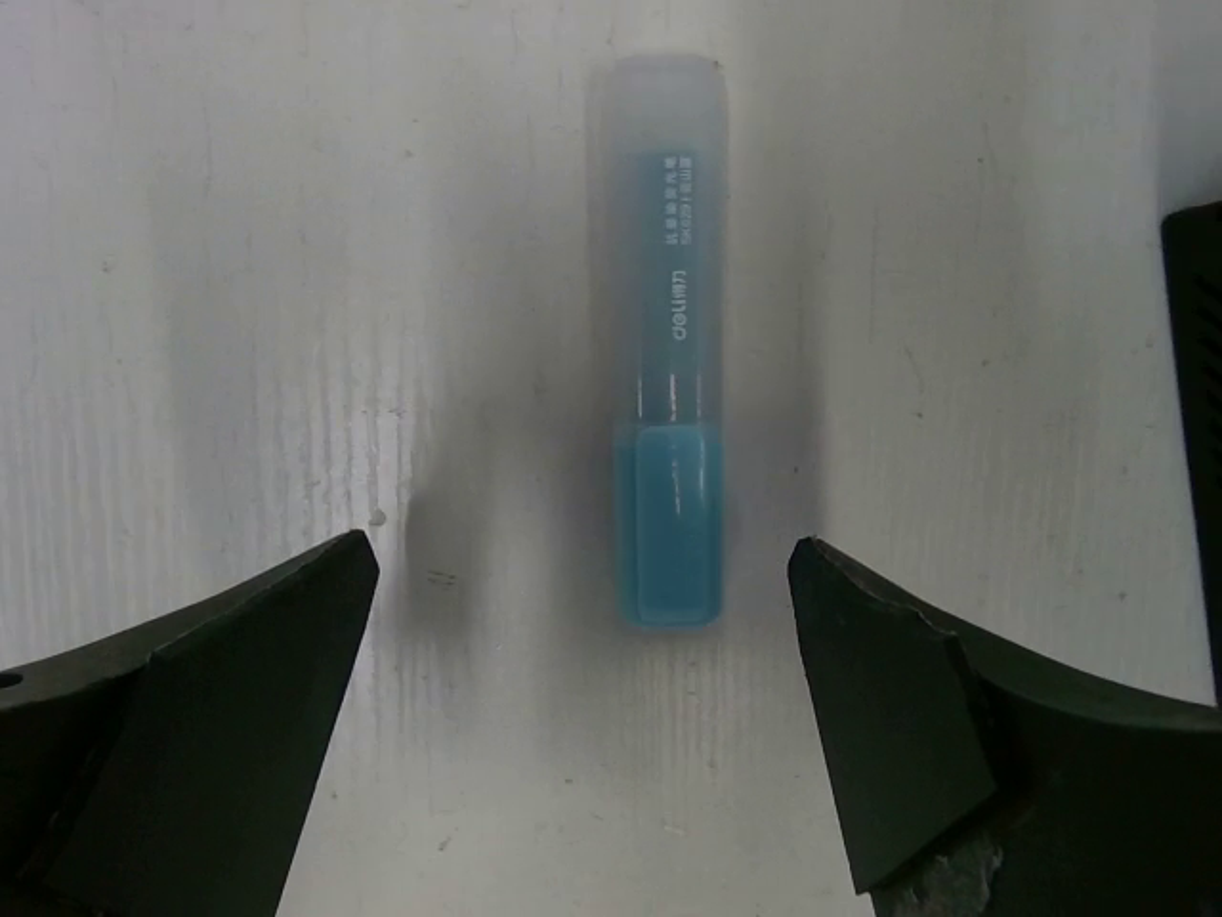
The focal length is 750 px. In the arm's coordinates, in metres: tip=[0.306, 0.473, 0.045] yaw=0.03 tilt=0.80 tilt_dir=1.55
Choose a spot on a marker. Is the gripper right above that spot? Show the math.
Marker: pixel (665, 478)
Spot straight below the gripper: (579, 534)
Gap right in the picture: about 0.016 m
Gap up in the picture: about 0.015 m
Picture right, in the arm's axes = (cos(yaw), sin(yaw)) = (cos(0.03), sin(0.03)) = (1.000, 0.030)
Picture up, in the arm's axes = (-sin(yaw), cos(yaw)) = (-0.030, 1.000)
Move = gap right * picture right + gap up * picture up = 0.016 * (1.000, 0.030) + 0.015 * (-0.030, 1.000) = (0.016, 0.015) m
Target = tip + move = (0.306, 0.473) + (0.016, 0.015) = (0.322, 0.488) m
Distance to move = sqrt(0.016^2 + 0.015^2) = 0.022 m
Lined up (within 0.02 m)? 0.022 >= 0.02, so no
